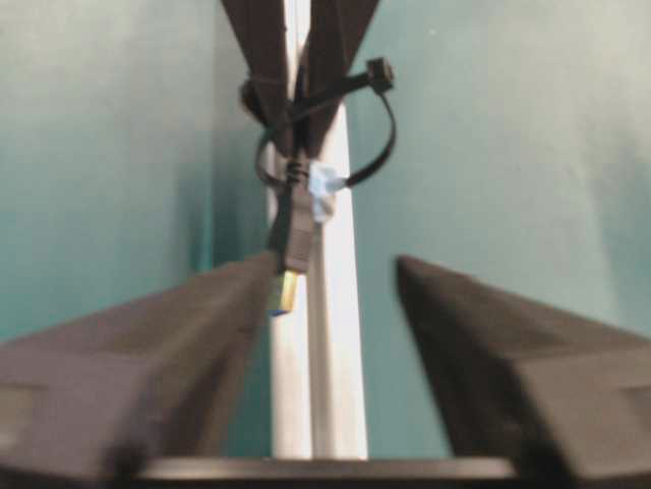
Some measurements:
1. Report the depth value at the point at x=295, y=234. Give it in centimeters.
19.9
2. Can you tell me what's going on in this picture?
A close-up shows a small dark piece with a gold-coloured tip and a black looped tie around it, in front of a pale metallic strip and a teal background, with blurry dark gripper jaws in the foreground.
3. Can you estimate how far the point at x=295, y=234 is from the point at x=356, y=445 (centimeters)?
6.9
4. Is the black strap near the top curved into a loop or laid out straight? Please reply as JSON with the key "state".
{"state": "curved into a loop"}
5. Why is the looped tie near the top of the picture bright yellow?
The looped tie is actually black, not yellow.
